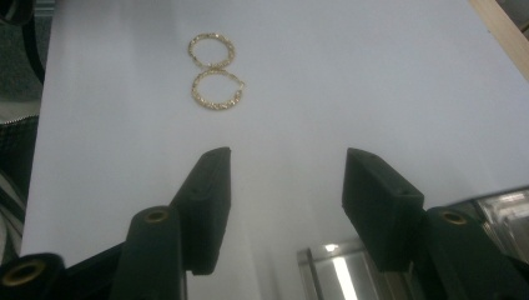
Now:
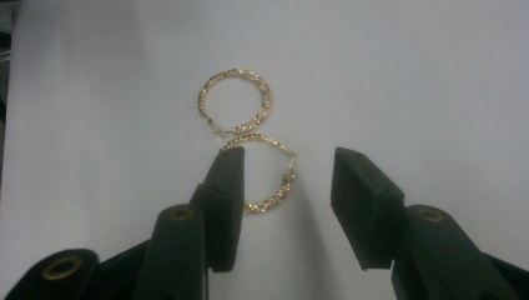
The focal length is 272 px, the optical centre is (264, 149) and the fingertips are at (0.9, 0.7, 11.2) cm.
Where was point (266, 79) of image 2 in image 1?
[233, 42]
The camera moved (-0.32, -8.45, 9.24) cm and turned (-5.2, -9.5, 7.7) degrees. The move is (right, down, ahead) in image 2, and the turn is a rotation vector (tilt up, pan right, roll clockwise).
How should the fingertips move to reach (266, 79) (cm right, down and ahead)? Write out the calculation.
Same point in image 1: (233, 42)
Lens distortion: small
Corrected for the turn = (233, 42) rotated by (5.2, 9.5, -7.7) degrees = (262, 16)
Disparity in y = 16 − 79 = -63 px
Pixels from centre = 16 − 149 = -133 px
Depth = (focal length × move down − pixels from centre × move ahead) ÷ disparity = (272 × (-8.45) − (-133) × 9.24) ÷ (-63) = (-2298.4 − (-1228.92)) ÷ (-63) = -1069.48 ÷ (-63) = 17.0 cm
Right of the camera = (x − centre x) × depth ÷ focal length = (266 − 264) × 17.0 ÷ 272 = 0.1 cm
Down from the camera = (y − centre y) × depth ÷ focal length = (79 − 149) × 17.0 ÷ 272 = -4.4 cm
From the fingertips = (right, down, depth) − fingertips = (0.1, -4.4, 17.0) − (0.9, 0.7, 11.2) = (-0.8, -5.1, 5.8) cm
If I closed now, would that point be between the fingertips? no
